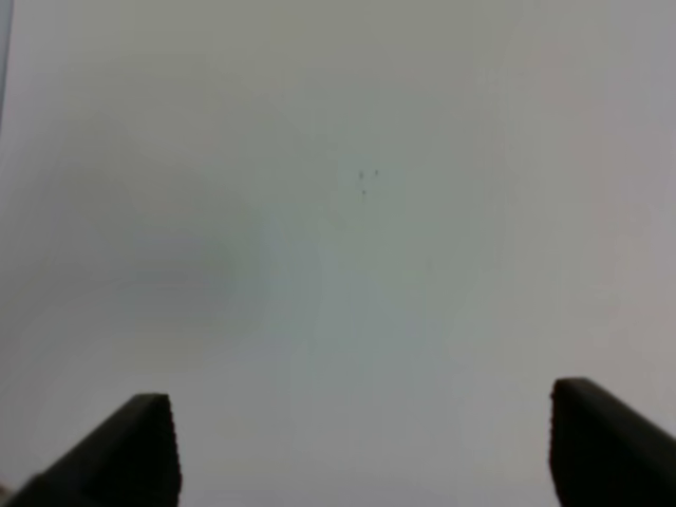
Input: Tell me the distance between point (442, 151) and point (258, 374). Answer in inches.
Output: 6.8in
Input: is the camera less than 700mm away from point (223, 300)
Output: yes
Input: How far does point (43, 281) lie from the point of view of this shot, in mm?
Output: 405mm
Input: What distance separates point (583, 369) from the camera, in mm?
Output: 347mm
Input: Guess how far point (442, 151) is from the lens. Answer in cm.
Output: 39.1cm
